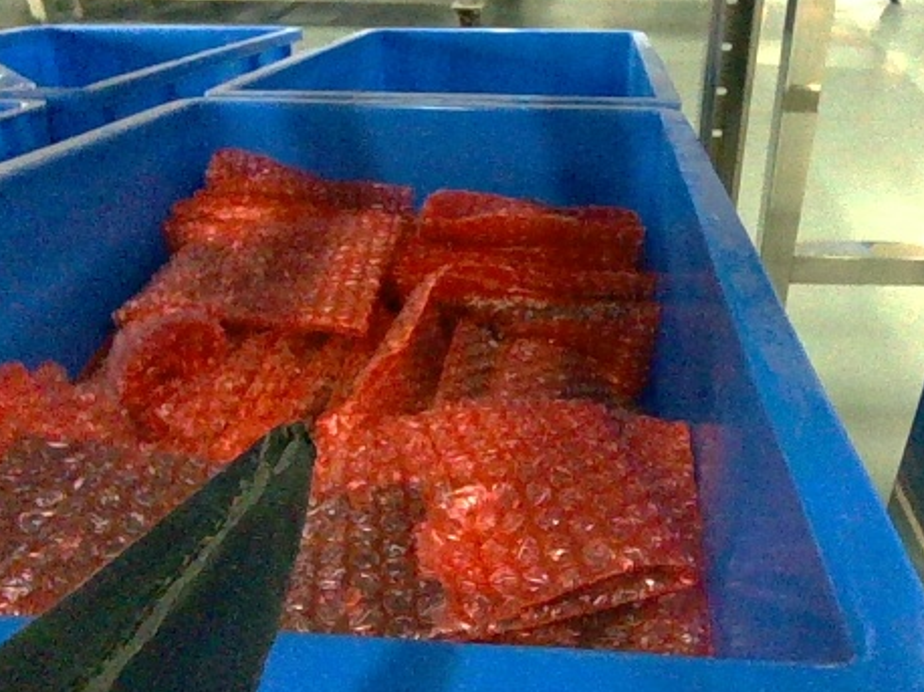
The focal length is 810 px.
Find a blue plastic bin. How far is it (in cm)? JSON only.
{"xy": [499, 65], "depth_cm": 98.5}
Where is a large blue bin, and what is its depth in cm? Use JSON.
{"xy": [832, 642], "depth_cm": 13.9}
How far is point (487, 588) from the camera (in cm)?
23.4
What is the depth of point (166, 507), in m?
0.26
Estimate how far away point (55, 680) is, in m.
0.06
